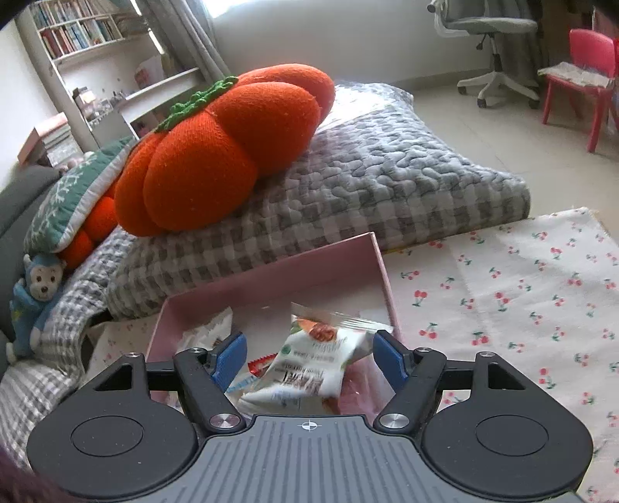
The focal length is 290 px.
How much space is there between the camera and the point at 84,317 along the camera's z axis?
0.394m

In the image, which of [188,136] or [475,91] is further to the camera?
[475,91]

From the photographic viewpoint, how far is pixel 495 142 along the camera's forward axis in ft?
3.103

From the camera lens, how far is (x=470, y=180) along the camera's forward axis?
0.858ft

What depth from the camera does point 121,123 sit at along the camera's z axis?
1017 mm

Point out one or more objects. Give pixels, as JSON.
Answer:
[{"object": "office chair", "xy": [491, 43]}, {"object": "red chair", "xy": [593, 53]}]

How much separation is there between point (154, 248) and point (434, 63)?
84.43 inches

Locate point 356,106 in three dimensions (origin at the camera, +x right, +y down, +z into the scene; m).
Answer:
(0.085, -0.300, 0.476)

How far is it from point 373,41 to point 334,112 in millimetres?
1644

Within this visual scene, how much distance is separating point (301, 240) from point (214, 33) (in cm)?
208.8

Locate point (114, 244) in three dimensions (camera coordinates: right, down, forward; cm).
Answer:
(-43.8, -4.9, 53.7)

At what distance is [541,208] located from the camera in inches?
25.55

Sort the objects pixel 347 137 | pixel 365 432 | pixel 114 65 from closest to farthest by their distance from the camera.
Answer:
pixel 365 432
pixel 347 137
pixel 114 65

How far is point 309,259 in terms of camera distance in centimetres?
27.9

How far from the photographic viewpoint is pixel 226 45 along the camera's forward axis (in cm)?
152.3

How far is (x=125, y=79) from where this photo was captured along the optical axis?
1391 millimetres
